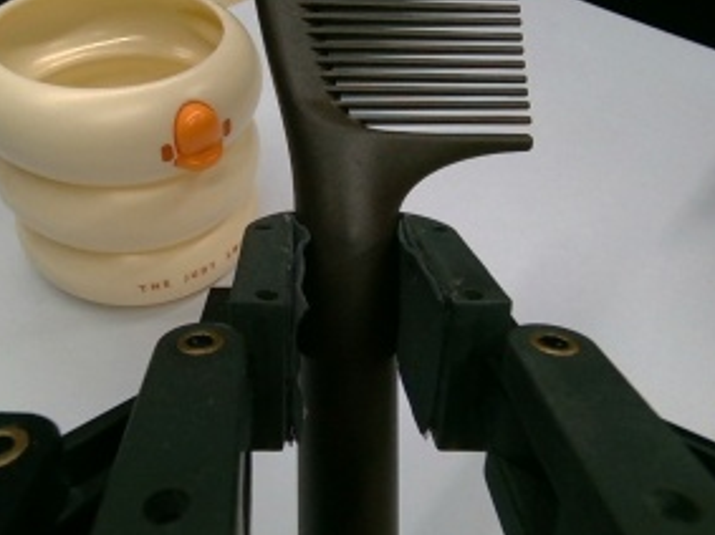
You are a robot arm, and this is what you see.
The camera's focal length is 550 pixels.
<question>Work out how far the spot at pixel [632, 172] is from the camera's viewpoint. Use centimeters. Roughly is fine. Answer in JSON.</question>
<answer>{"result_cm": 34}</answer>
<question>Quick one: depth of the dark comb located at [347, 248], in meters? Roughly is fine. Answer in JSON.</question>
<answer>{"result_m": 0.10}</answer>
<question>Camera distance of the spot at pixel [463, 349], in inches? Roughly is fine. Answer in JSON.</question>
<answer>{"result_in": 3}</answer>
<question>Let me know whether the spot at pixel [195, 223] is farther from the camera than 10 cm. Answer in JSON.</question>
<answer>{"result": true}</answer>
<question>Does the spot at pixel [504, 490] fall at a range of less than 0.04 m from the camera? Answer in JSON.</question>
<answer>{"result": false}</answer>
